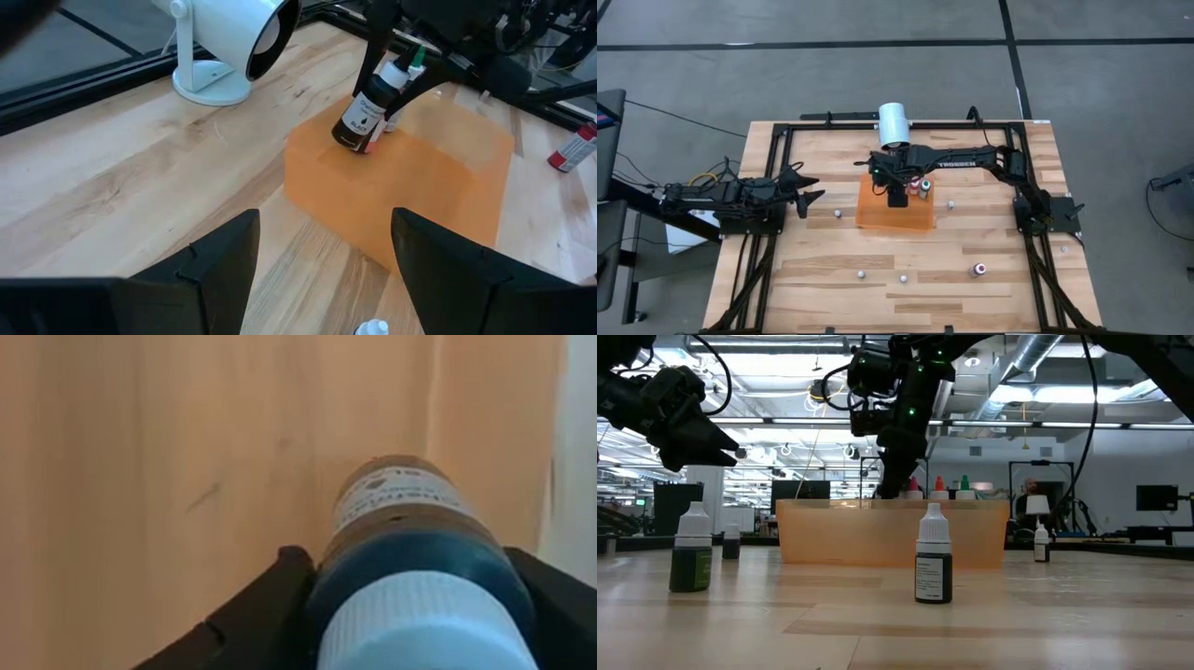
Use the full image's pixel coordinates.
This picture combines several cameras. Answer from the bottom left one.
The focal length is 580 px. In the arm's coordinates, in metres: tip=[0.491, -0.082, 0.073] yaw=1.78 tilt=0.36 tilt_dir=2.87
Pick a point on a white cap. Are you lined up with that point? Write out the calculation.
White cap: pixel (431, 662)
Spot straight below the gripper: (406, 568)
Gap right in the picture ≈ -0.009 m (measured in the arm's xy plane; from this camera angle, the point appears right of the landing spot)
Gap up in the picture ≈ -0.002 m
Picture right, in the arm's axes = (cos(yaw), sin(yaw)) = (cos(1.78), sin(1.78)) = (-0.208, 0.978)
Picture up, in the arm's axes = (-sin(yaw), cos(yaw)) = (-0.978, -0.208)
Move = gap right × picture right + gap up × picture up = -0.009 × (-0.208, 0.978) + (-0.002) × (-0.978, -0.208) = (0.004, -0.008) m
Goal = tip + move = (0.491, -0.082) + (0.004, -0.008) = (0.495, -0.090) m
Distance to move = √(0.004² + (-0.008)²) = 0.009 m
Lined up (within 0.02 m)? 0.009 < 0.02, so yes
